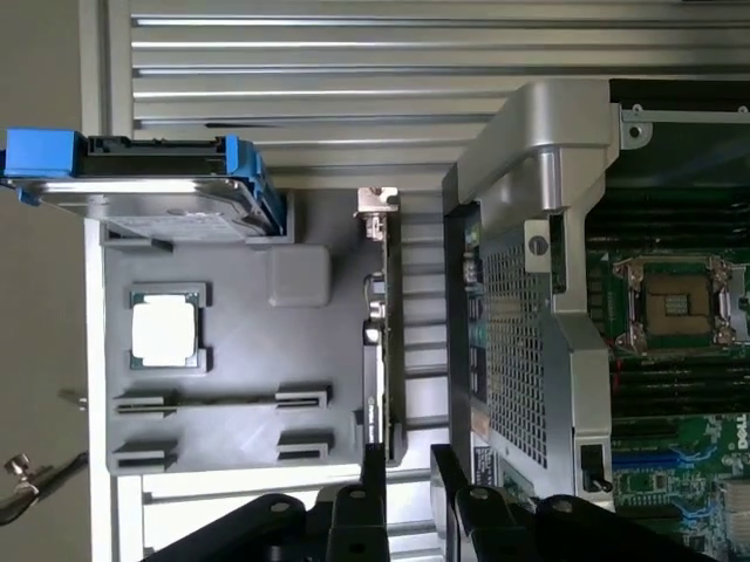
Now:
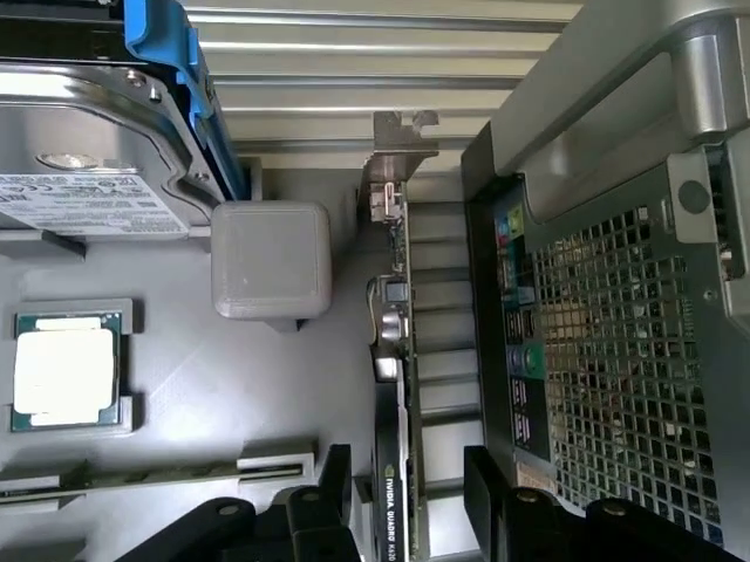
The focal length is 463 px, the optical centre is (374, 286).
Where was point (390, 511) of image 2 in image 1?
[371, 425]
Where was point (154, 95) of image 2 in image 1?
[236, 187]
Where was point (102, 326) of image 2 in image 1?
[186, 301]
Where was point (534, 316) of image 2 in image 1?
[482, 304]
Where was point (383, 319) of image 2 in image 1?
[371, 304]
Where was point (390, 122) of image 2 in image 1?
[368, 194]
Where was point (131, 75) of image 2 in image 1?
[227, 181]
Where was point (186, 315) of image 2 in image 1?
[241, 294]
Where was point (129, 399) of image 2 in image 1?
[204, 351]
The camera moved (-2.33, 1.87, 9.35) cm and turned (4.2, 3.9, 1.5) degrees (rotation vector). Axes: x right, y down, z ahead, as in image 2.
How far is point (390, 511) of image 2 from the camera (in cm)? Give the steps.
In image 1: (371, 425)
Lens distortion: small
With the camera's turn undone = (371, 425) rotated by (-4.2, -3.9, -1.5) degrees = (343, 464)
Shift in x = 343 − 390 = -47 px
Pixels from centre = 343 − 374 = -31 px
Depth = (focal length × move right − pixels from centre × move ahead) ÷ shift = (463 × (-2.33) − (-31) × 9.35) ÷ (-47) = (-1078.79 − (-289.85)) ÷ (-47) = -788.94 ÷ (-47) = 16.8 cm
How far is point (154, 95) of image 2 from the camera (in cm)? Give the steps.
In image 1: (236, 187)
Lens distortion: small
With the camera's turn undone = (236, 187) rotated by (-4.2, -3.9, -1.5) degrees = (201, 224)
Shift in y = 224 − 95 = 129 px
Pixels from centre = 224 − 286 = -62 px
Depth = (focal length × move down − pixels from centre × move ahead) ÷ shift = (463 × 1.87 − (-62) × 9.35) ÷ 129 = (865.81 − (-579.7)) ÷ 129 = 1445.51 ÷ 129 = 11.2 cm
